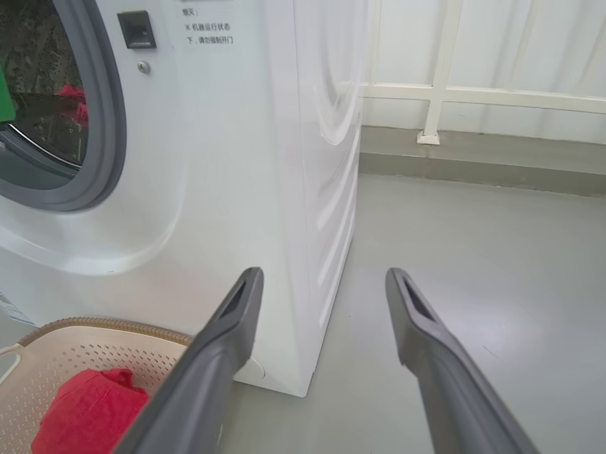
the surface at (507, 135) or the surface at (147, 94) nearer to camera the surface at (147, 94)
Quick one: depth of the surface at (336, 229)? 45.0cm
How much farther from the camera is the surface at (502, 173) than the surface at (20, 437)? 47.1cm
